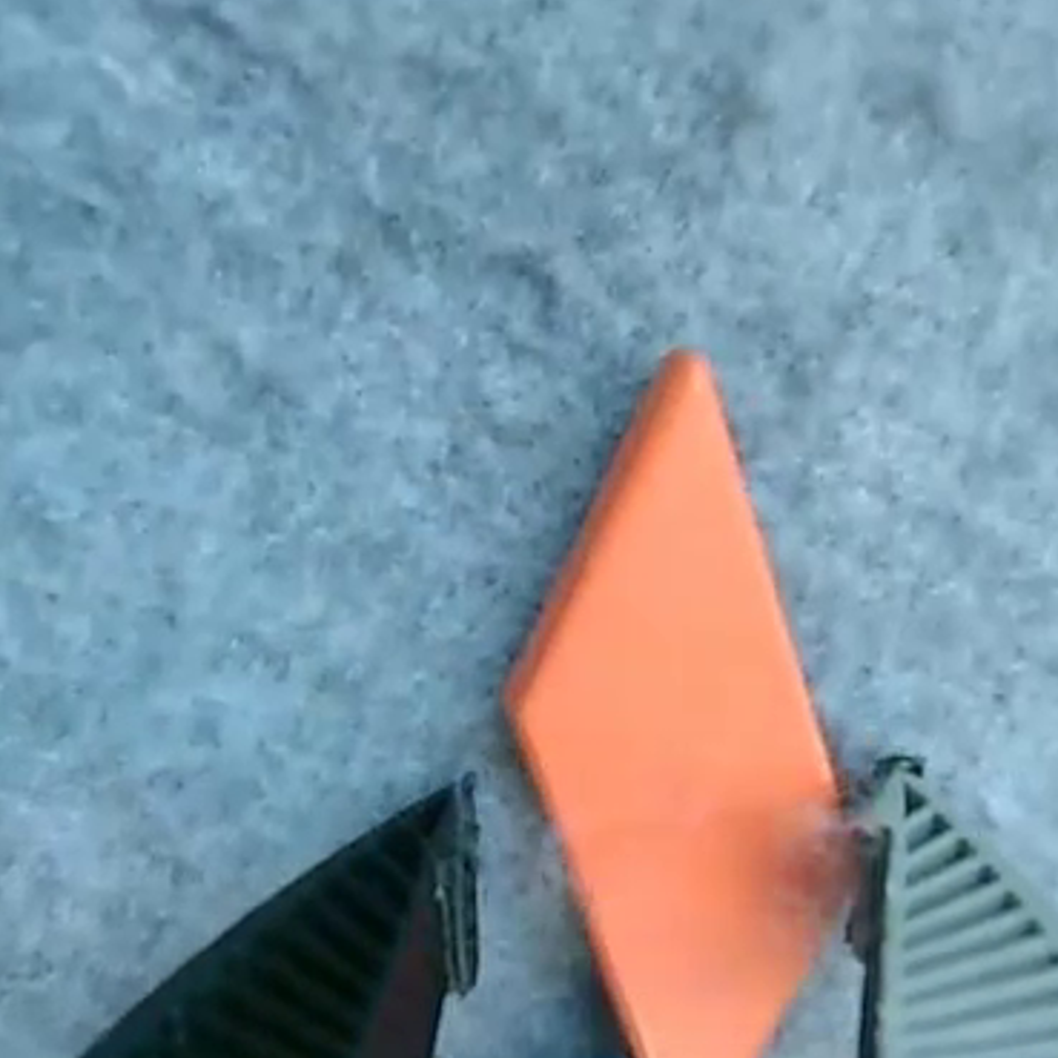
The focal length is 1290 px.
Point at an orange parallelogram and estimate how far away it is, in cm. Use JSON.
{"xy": [678, 749], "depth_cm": 11.2}
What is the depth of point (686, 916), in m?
0.115
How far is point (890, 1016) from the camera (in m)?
0.092
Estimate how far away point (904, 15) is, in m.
0.110
